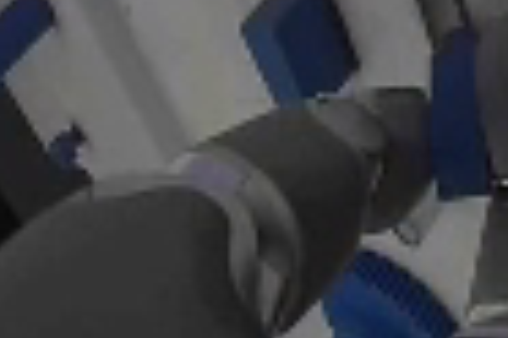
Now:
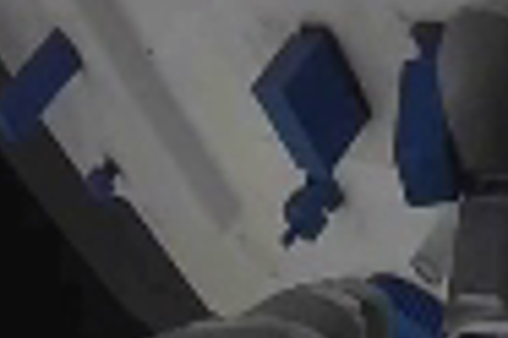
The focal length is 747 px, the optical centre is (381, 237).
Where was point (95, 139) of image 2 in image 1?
[61, 101]
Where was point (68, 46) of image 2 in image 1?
[41, 0]
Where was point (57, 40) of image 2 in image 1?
out of view
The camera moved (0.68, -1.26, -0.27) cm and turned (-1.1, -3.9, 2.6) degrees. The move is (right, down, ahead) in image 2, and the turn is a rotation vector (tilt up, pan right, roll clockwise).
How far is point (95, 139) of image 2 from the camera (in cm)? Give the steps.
Same point in image 1: (61, 101)
Lens distortion: too large to triangulate
Estimated depth ~ 33.5 cm
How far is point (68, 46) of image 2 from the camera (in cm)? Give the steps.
Same point in image 1: (41, 0)
Lens distortion: too large to triangulate
Estimated depth ~ 26.9 cm
